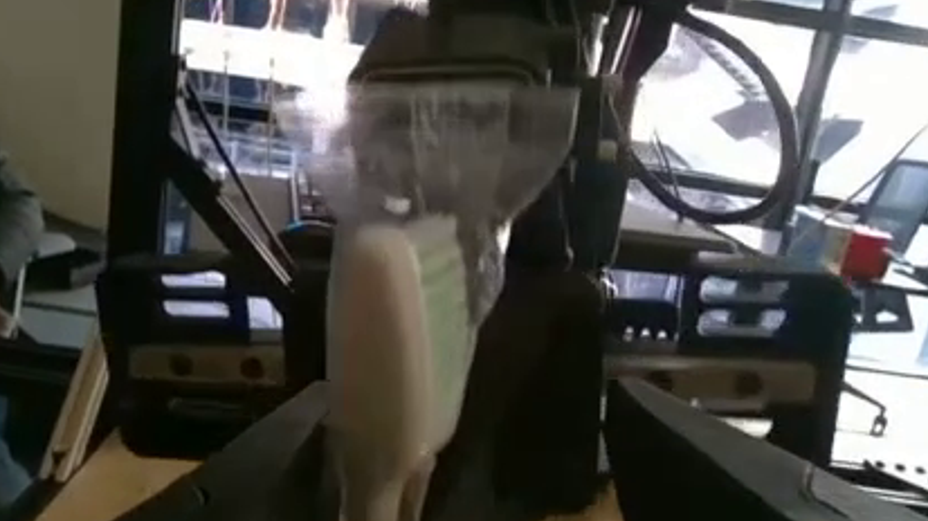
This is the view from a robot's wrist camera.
What's the depth to the toothbrush?
A) 16.5 cm B) 8.2 cm
B
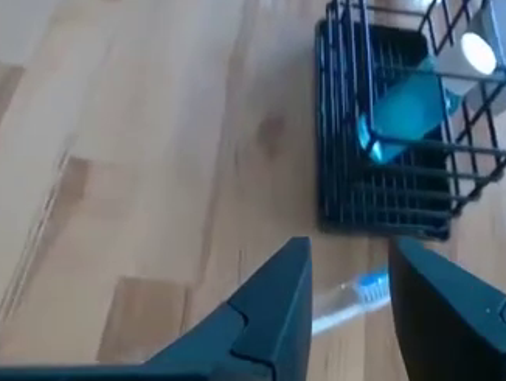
What's the depth to the small blue bottle @ (412, 108)?
A) 3.1 cm B) 6.4 cm C) 13.3 cm D) 27.4 cm
D
